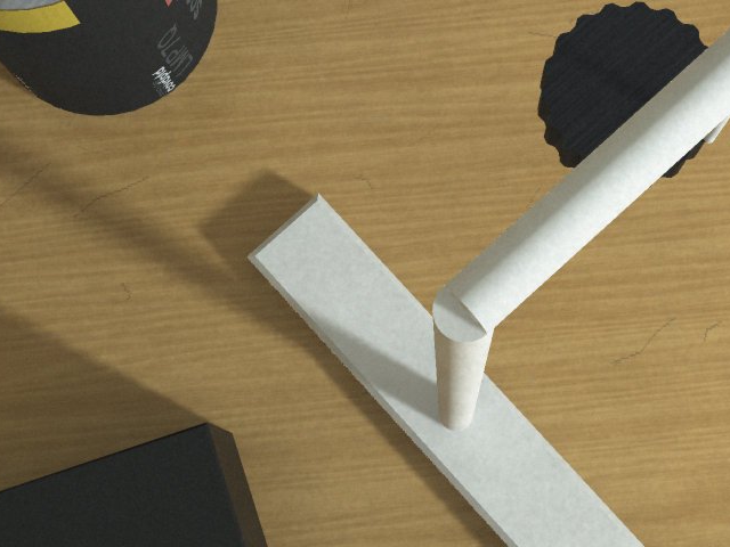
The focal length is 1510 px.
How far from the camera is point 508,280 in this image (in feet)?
0.772

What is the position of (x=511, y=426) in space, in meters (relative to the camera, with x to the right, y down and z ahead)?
(0.044, 0.046, 0.457)

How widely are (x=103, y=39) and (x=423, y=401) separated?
14.3cm

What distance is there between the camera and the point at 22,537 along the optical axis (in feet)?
1.375

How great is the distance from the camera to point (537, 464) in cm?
45.4

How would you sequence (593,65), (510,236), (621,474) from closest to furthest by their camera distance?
1. (510,236)
2. (593,65)
3. (621,474)

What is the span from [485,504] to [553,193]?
0.230 metres

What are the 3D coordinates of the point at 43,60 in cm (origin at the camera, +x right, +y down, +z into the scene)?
(-9.1, -6.0, 43.1)

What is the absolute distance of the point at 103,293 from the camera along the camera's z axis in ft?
1.583

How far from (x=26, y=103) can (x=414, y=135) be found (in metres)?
0.127

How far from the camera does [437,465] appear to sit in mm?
458

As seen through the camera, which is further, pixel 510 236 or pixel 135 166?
pixel 135 166

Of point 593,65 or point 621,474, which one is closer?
point 593,65

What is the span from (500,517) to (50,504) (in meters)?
0.132

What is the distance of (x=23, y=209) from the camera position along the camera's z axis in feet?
1.603

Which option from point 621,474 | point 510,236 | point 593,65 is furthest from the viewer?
point 621,474

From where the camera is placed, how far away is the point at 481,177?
48.2 centimetres

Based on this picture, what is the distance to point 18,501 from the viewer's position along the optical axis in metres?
0.421

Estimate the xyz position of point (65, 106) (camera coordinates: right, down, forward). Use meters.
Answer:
(-0.095, -0.053, 0.482)

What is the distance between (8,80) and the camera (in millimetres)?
496

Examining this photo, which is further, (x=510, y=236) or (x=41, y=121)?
(x=41, y=121)

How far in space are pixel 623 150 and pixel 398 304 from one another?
0.231 m

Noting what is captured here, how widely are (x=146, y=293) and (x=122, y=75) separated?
0.071 meters
